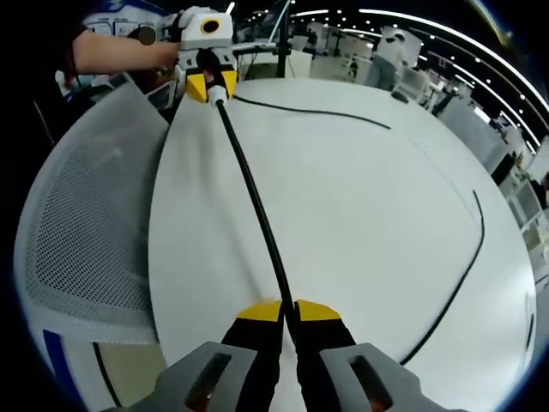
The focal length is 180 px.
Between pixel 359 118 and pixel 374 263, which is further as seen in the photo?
pixel 359 118

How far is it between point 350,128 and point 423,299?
348mm

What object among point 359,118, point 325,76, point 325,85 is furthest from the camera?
point 325,76

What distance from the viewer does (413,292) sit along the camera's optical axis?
6.10 inches

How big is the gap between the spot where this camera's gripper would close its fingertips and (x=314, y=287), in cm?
4.5

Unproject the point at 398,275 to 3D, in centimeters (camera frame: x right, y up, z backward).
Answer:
(13.3, -7.2, -16.7)

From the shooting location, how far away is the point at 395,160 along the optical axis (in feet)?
0.967

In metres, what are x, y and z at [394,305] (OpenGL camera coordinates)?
(0.120, -0.098, -0.148)

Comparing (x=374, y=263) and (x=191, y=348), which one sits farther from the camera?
(x=374, y=263)

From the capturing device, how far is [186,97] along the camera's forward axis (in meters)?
0.437

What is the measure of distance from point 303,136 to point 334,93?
355 mm

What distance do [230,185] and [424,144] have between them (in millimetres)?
516

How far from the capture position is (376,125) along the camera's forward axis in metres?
0.376

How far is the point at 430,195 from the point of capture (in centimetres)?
24.9

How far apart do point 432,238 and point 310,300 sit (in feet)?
0.677

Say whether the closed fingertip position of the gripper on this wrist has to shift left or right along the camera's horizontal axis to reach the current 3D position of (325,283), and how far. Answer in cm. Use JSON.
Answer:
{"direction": "right", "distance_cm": 3.9}

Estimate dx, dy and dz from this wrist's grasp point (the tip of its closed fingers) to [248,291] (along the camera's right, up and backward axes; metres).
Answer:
(-0.034, -0.010, -0.029)

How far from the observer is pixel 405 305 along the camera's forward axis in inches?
5.77

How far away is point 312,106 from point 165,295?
0.472m

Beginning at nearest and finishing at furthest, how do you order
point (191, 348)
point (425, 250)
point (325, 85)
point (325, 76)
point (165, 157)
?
point (191, 348) < point (425, 250) < point (165, 157) < point (325, 85) < point (325, 76)

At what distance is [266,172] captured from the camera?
0.242 m

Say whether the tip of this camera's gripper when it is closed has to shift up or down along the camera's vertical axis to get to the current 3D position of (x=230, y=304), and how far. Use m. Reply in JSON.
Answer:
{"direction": "down", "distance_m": 0.021}

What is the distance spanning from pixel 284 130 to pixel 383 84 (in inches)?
140.57

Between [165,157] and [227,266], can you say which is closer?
[227,266]

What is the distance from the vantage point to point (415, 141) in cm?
36.8

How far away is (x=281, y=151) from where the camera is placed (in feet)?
0.895

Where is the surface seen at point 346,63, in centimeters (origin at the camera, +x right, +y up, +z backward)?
(166.9, 379.2, -323.9)
